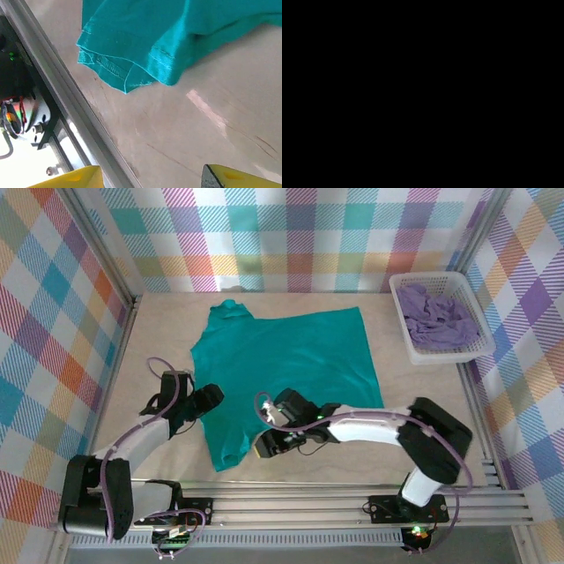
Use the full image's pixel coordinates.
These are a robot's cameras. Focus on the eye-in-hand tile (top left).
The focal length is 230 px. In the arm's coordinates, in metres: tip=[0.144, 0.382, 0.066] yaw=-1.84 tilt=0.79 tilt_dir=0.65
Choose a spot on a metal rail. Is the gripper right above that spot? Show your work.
Metal rail: at (68, 92)
Where the gripper would land: (210, 148)
Error right in the picture ≈ -0.154 m
Error up in the picture ≈ 0.031 m
Picture right, in the arm's axes = (cos(yaw), sin(yaw)) = (cos(-1.84), sin(-1.84)) = (-0.266, -0.964)
Picture up, in the arm's axes = (-sin(yaw), cos(yaw)) = (0.964, -0.266)
Move = error right × picture right + error up × picture up = -0.154 × (-0.266, -0.964) + 0.031 × (0.964, -0.266) = (0.071, 0.140) m
Goal = tip + move = (0.144, 0.382) + (0.071, 0.140) = (0.215, 0.522) m
Length of the move = √(0.071² + 0.140²) = 0.157 m
Lined up (within 0.02 m)? 0.157 ≥ 0.02, so no
